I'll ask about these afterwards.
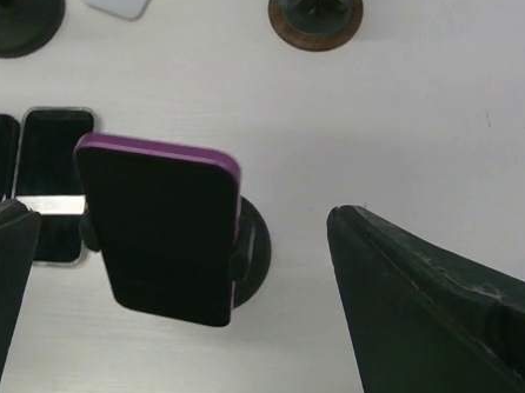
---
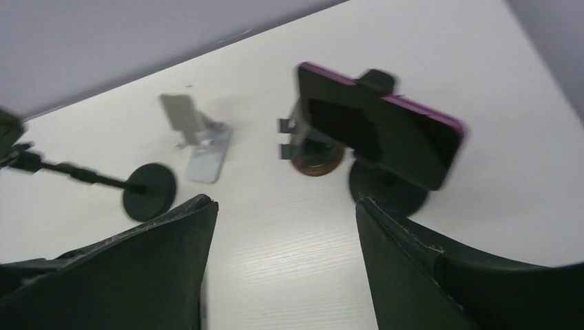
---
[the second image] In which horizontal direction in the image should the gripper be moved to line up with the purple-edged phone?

right

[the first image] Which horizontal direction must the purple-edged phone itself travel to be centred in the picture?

right

